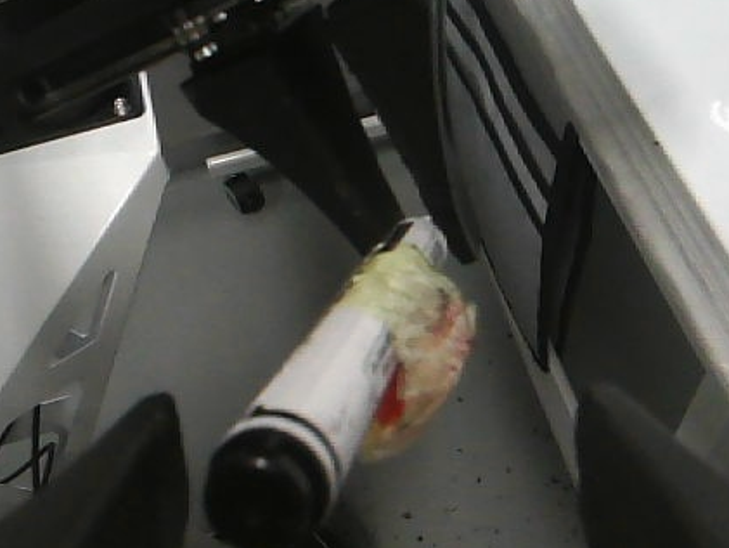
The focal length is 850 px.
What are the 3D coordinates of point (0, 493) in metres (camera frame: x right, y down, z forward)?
(-0.197, 0.118, 0.477)

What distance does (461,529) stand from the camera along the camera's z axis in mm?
1061

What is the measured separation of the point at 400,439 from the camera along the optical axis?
141 mm

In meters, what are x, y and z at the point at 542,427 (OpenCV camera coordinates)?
(0.225, 0.192, 1.081)

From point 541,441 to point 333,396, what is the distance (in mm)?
1007

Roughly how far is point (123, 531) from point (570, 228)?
417mm

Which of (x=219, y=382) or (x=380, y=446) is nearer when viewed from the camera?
(x=380, y=446)

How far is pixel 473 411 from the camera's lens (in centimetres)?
112.5

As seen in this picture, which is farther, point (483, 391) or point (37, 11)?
point (483, 391)

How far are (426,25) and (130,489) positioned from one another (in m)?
0.118

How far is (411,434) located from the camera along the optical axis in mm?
144

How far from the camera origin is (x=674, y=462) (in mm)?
92

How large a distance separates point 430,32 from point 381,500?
99.8 cm

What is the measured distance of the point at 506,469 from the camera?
107.6 centimetres

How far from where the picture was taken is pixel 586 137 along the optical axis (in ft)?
0.910

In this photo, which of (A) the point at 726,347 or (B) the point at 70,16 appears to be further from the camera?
(A) the point at 726,347

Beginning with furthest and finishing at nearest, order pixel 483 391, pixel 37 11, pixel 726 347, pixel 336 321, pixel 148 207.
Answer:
pixel 483 391 → pixel 148 207 → pixel 37 11 → pixel 726 347 → pixel 336 321

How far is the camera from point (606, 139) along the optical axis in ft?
0.893

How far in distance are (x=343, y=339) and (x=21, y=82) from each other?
118 mm

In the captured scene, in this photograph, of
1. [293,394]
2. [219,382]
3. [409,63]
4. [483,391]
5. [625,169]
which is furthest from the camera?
[219,382]

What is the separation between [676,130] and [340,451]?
0.640 feet

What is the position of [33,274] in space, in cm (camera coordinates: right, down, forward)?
(-16.5, 0.0, 43.0)

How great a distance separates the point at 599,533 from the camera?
0.349ft
